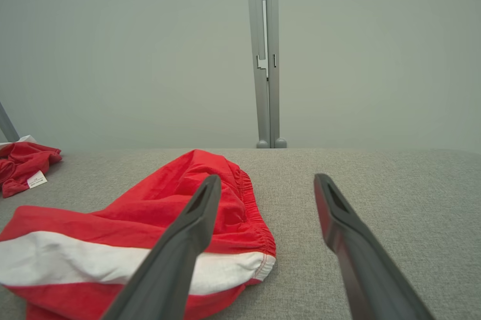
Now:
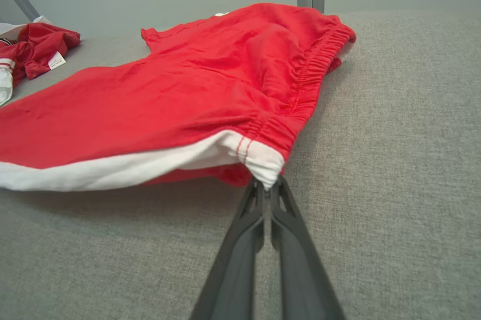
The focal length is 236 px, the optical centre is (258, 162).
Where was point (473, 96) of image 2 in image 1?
[403, 230]
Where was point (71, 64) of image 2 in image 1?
[54, 184]
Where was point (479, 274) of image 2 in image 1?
out of view
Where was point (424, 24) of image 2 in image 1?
[358, 166]
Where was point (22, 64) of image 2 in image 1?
[0, 182]
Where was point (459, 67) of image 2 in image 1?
[388, 205]
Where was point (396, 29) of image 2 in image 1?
[340, 170]
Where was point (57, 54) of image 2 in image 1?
[38, 173]
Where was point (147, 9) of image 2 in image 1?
[124, 123]
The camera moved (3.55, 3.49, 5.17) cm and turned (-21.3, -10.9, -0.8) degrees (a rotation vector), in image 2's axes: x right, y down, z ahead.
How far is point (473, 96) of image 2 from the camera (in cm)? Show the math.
In image 1: (403, 230)
Lens distortion: too large to triangulate
Depth by eye ≈ 16.9 cm
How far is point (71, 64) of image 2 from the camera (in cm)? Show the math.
In image 1: (54, 184)
Lens distortion: too large to triangulate
Depth by eye ≈ 34.1 cm
